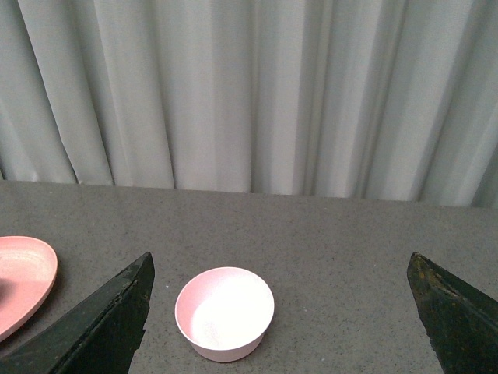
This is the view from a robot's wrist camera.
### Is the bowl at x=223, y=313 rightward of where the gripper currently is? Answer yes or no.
No.

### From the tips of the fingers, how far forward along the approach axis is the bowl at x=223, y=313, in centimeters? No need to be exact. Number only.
21

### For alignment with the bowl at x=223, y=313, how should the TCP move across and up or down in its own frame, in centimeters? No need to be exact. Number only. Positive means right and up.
[-4, -29]

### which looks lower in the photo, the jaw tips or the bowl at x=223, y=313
The bowl at x=223, y=313.

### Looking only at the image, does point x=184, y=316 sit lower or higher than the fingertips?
Lower.

